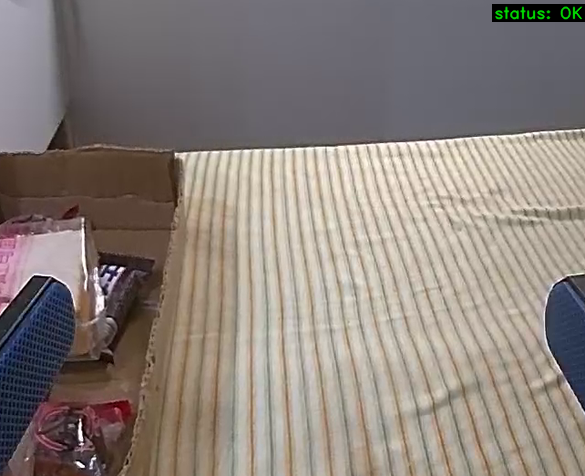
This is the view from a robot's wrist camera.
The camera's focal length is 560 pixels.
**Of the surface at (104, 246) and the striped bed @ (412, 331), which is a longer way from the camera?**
the surface at (104, 246)

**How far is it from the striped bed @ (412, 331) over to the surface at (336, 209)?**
0.129 m

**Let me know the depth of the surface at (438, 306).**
0.344 m

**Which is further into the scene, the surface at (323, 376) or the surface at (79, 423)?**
the surface at (323, 376)

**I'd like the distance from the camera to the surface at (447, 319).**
0.335 m

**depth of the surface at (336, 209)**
0.424 m

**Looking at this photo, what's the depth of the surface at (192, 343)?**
0.321 m

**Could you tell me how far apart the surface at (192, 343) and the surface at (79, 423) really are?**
0.087 m

